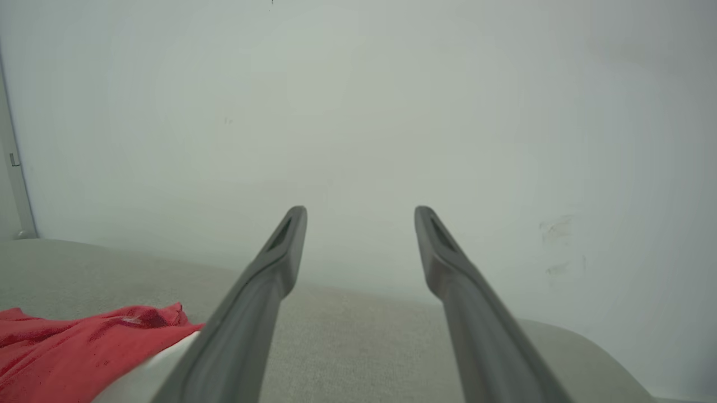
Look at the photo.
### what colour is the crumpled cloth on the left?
the crumpled cloth is red.

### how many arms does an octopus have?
eight arms

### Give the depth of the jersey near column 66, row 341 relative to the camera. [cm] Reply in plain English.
The jersey near column 66, row 341 is at a depth of 20.4 centimeters.

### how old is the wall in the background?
can't tell from the photo

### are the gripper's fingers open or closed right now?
they're open

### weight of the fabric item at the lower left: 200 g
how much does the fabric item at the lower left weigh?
it weighs 200 g.

